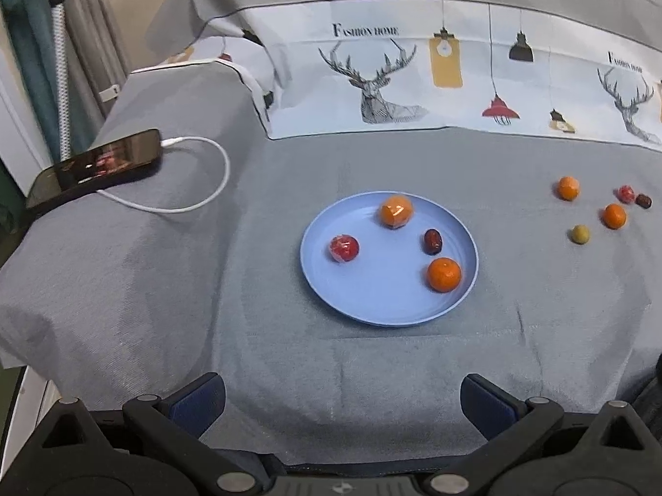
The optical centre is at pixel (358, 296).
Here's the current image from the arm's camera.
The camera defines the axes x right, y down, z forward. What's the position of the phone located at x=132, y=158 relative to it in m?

[-0.208, -0.127, 0.294]

